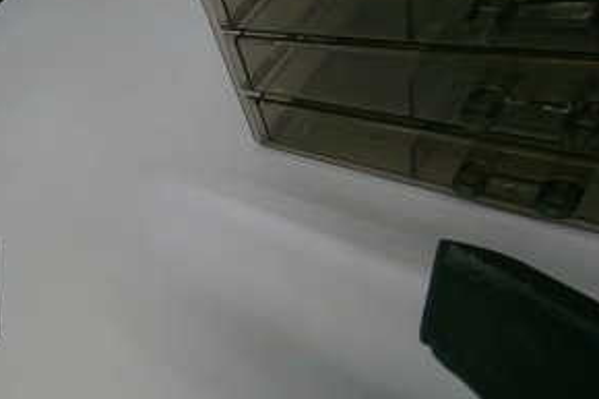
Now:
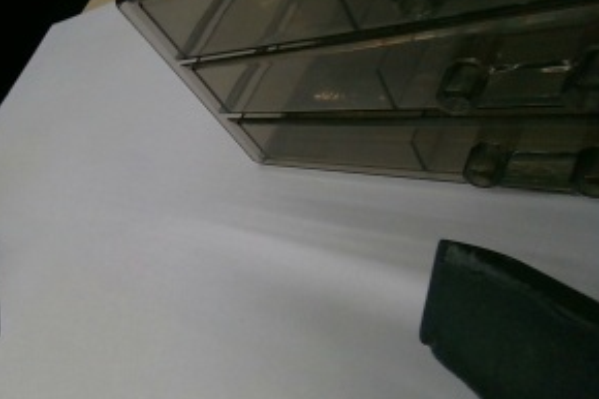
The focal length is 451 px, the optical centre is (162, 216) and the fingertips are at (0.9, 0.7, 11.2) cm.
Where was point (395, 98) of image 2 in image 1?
[415, 107]
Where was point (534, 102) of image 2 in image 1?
[535, 132]
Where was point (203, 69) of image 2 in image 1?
[244, 42]
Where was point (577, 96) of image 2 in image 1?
[571, 133]
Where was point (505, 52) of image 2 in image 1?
[518, 87]
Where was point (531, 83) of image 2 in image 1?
[537, 116]
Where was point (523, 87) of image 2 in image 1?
[530, 118]
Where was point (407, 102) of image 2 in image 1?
[423, 113]
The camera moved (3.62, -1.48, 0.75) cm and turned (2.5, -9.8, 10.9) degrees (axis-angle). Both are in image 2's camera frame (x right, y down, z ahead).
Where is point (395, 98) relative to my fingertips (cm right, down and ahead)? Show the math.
Match in image 1: (415, 107)
Lens distortion: small
Corrected for the turn = (415, 107) rotated by (-2.5, 9.8, -10.9) degrees = (496, 58)
Parallax in x = 496 - 395 = 101 px
Pixels from centre = 496 - 162 = 334 px
Depth = (focal length * move right - pixels from centre * move ahead) / parallax = (451 * 3.62 - 334 * 0.75) / 101 = (1632.62 - 250.5) / 101 = 1382.12 / 101 = 13.7 cm
Right of the camera = (x - centre x) * depth / focal length = (395 - 162) * 13.7 / 451 = 7.1 cm
Down from the camera = (y - centre y) * depth / focal length = (98 - 216) * 13.7 / 451 = -3.6 cm
Offset = (right, down, depth) - fingertips = (7.1, -3.6, 13.7) - (0.9, 0.7, 11.2) = (6.2, -4.3, 2.5) cm
Would closing now pinch that exact spot? no
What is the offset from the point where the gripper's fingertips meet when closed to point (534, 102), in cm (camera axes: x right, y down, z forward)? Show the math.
Match in image 1: (535, 132)
Lens distortion: small
Corrected for the turn = (535, 132) rotated by (-2.5, 9.8, -10.9) degrees = (655, 51)
Parallax in x = 655 - 534 = 121 px
Pixels from centre = 655 - 162 = 493 px
Depth = (focal length * move right - pixels from centre * move ahead) / parallax = (451 * 3.62 - 493 * 0.75) / 121 = (1632.62 - 369.75) / 121 = 1262.87 / 121 = 10.4 cm
Right of the camera = (x - centre x) * depth / focal length = (534 - 162) * 10.4 / 451 = 8.6 cm
Down from the camera = (y - centre y) * depth / focal length = (102 - 216) * 10.4 / 451 = -2.6 cm
Offset = (right, down, depth) - fingertips = (8.6, -2.6, 10.4) - (0.9, 0.7, 11.2) = (7.7, -3.3, -0.8) cm
Would closing now pinch that exact spot? no
